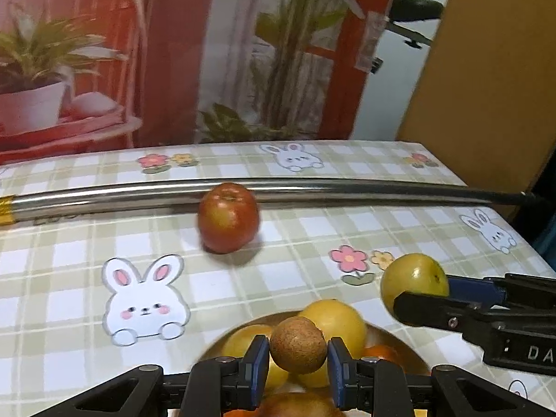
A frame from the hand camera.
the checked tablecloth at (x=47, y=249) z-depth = 27 centimetres.
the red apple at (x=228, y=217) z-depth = 29 centimetres.
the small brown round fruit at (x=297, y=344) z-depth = 14 centimetres.
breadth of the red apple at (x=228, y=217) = 6 centimetres.
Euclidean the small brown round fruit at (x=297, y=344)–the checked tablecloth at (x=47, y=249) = 28 centimetres.
